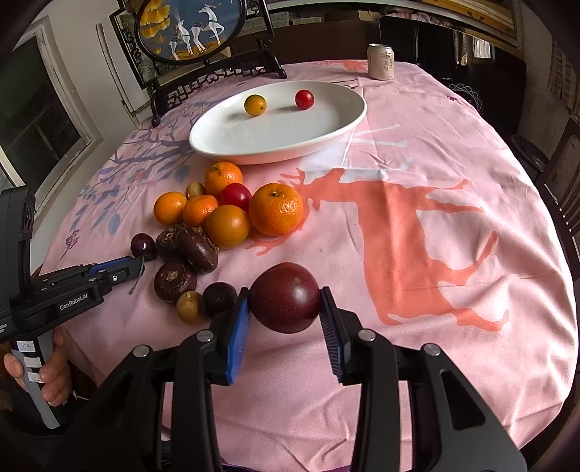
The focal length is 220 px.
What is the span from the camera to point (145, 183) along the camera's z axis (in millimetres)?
294

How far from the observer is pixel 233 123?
1.072 feet

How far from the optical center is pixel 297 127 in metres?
0.28

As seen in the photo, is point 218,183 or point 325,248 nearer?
point 325,248

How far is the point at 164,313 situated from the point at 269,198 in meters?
0.13

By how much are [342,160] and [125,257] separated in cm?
25.4

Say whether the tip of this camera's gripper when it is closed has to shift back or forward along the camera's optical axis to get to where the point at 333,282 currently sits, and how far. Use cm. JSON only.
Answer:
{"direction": "forward", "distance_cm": 2.8}

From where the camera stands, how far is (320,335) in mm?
135

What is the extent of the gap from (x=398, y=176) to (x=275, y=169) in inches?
5.29

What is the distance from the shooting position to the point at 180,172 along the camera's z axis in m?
0.29

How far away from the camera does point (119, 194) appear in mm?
304

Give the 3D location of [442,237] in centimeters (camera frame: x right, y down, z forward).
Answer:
(13.0, 0.0, 15.4)

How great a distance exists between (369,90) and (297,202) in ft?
1.05

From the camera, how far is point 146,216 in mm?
246

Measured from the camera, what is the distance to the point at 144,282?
186 millimetres

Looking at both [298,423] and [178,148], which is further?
[178,148]

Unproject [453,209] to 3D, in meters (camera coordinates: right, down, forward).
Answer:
(0.152, -0.026, 0.162)

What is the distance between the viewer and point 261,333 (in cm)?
14.3

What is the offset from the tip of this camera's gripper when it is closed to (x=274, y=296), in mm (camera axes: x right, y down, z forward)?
(-7, -8, -23)

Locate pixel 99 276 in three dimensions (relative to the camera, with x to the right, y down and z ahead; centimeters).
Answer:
(-15.0, 3.2, 13.0)

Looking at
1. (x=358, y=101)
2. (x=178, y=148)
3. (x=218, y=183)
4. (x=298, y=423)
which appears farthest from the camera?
(x=178, y=148)

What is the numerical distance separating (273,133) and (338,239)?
7.53 inches

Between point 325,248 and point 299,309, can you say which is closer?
point 299,309

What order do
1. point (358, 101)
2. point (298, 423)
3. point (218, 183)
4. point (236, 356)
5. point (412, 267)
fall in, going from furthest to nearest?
point (358, 101) > point (218, 183) > point (412, 267) > point (298, 423) > point (236, 356)

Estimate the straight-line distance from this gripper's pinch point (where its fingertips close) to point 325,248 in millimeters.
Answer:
60

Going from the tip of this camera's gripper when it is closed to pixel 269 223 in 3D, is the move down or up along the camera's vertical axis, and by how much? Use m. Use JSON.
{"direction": "up", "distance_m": 0.047}

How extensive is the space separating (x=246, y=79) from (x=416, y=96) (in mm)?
475
